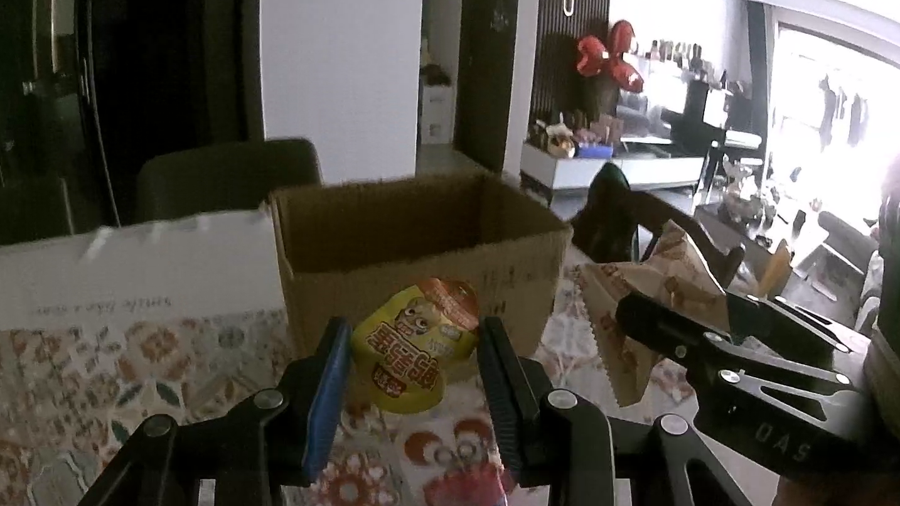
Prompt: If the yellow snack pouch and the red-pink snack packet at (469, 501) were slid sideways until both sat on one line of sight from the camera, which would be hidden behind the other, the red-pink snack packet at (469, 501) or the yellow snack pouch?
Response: the red-pink snack packet

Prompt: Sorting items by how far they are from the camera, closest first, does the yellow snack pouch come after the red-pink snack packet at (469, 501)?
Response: no

